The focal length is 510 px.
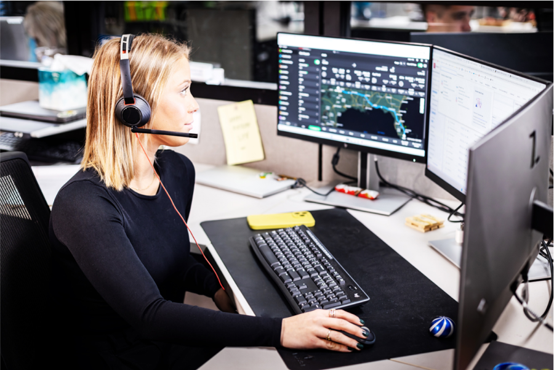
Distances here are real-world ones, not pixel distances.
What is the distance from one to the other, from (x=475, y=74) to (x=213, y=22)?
274 cm

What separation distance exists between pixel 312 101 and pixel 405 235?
0.48 meters

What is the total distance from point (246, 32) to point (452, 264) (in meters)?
2.81

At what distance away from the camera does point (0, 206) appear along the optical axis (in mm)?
1005

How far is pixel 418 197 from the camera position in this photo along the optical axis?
4.77ft

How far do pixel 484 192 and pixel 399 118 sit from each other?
0.77 meters

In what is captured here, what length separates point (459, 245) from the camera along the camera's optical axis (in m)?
1.15

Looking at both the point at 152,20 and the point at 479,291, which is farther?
the point at 152,20

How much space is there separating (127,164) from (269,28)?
4.99 meters

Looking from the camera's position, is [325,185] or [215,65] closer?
[325,185]

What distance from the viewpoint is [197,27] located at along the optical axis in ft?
11.6

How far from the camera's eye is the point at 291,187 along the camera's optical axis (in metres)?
1.56

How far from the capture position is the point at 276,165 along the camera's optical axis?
170cm

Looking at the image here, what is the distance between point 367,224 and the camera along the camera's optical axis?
4.25 feet

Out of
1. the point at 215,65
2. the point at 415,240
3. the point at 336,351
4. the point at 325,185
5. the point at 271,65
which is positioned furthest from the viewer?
the point at 271,65

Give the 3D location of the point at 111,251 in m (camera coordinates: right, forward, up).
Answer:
(-0.29, 0.89, -0.12)

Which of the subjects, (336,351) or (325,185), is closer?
(336,351)

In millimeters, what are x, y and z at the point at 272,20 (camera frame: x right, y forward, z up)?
(-47, 5945, 1919)

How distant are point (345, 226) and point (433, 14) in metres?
1.34

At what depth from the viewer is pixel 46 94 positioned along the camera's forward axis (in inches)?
73.0

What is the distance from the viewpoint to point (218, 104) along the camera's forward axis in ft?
5.66

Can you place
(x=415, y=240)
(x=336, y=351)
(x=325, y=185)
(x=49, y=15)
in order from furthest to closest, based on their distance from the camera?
(x=49, y=15) → (x=325, y=185) → (x=415, y=240) → (x=336, y=351)

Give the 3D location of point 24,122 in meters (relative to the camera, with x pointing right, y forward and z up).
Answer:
(-0.90, 1.82, 0.22)
